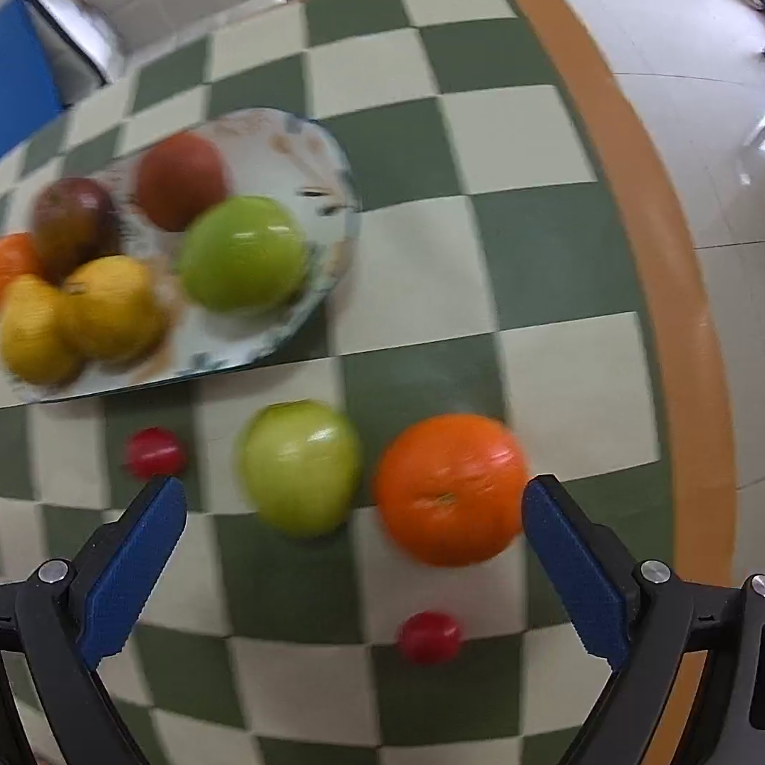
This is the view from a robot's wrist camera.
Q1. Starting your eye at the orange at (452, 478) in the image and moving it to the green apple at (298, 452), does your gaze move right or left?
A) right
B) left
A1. B

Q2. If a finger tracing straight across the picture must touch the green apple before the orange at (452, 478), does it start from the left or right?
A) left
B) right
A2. A

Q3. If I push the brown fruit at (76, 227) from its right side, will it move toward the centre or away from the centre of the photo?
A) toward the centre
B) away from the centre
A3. B

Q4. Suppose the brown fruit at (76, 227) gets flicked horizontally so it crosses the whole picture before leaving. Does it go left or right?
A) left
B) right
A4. B

